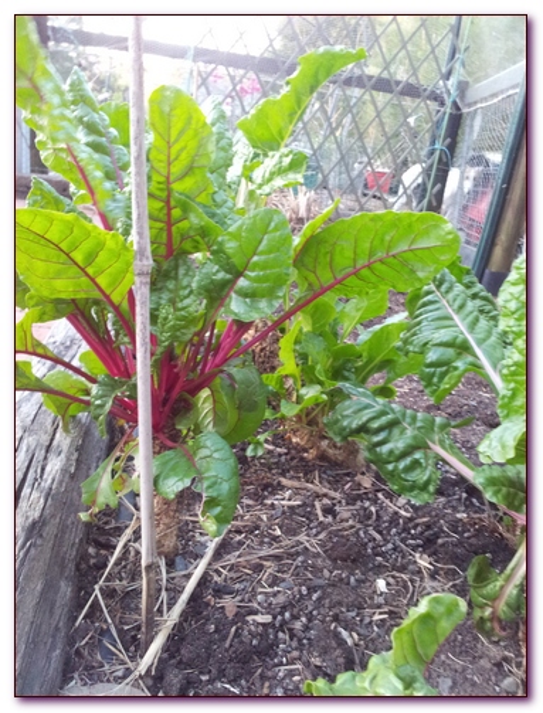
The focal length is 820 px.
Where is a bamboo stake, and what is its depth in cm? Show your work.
Position in the image: (141, 335)
Opposite edges: (135, 17), (146, 647)
Span in pixels = √((146 - 135)² + (647 - 17)²) = 630 px
Actual span ≈ 64.3 cm
Depth = focal length × actual span / span in pixels = 820 × 64.3 / 630 = 83.7 cm
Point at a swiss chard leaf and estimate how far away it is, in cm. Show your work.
Position in the image: (70, 126)
Opposite edges: (16, 19), (121, 217)
Span in pixels = √((121 - 16)² + (217 - 19)²) = 224 px
Actual span ≈ 27.7 cm
Depth = focal length × actual span / span in pixels = 820 × 27.7 / 224 = 101.4 cm
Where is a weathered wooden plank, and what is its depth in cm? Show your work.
Position in the image: (47, 526)
Opposite edges: (38, 693), (61, 322)
Span in pixels = √((61 - 38)² + (693 - 322)²) = 372 px
Actual span ≈ 48.8 cm
Depth = focal length × actual span / span in pixels = 820 × 48.8 / 372 = 107.6 cm
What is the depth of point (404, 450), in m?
1.09
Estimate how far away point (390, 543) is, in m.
1.23
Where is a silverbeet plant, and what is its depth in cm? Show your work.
Position in the image: (190, 264)
Opposite edges: (160, 493), (194, 102)
Span in pixels = √((194 - 160)² + (493 - 102)²) = 392 px
Actual span ≈ 49.3 cm
Depth = focal length × actual span / span in pixels = 820 × 49.3 / 392 = 103.1 cm
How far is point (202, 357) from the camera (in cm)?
110.9
